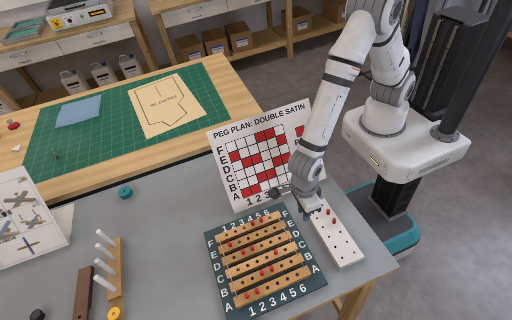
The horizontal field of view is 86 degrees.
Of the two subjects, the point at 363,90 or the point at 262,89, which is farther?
the point at 262,89

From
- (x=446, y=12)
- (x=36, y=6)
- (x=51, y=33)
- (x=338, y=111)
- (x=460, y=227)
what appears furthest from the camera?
(x=36, y=6)

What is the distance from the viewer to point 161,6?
2.61 meters

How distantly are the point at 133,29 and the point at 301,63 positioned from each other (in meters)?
1.85

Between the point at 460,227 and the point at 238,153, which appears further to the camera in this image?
the point at 460,227

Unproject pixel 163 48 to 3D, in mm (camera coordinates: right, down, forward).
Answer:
(-1156, -1394, 3436)

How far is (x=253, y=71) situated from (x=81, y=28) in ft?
5.76

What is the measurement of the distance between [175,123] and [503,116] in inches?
104.77

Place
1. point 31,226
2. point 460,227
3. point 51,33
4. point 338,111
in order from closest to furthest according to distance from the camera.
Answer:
point 338,111 < point 31,226 < point 460,227 < point 51,33

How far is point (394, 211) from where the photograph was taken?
1.46 metres

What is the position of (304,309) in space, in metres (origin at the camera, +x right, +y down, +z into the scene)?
(0.129, 0.397, 0.730)

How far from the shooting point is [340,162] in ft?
7.15

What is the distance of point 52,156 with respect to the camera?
1.25 m

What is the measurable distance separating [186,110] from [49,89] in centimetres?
292.6

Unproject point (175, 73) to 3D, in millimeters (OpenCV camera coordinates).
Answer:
(-481, -517, 1641)

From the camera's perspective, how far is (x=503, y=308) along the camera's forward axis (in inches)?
54.92

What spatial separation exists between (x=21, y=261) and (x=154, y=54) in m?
3.06

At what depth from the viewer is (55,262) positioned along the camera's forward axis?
91.5 centimetres

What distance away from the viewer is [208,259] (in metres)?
0.86

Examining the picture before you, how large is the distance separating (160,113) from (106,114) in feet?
1.00

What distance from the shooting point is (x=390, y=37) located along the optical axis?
62.4 centimetres

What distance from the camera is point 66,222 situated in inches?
40.14

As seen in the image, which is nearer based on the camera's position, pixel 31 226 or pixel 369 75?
pixel 31 226
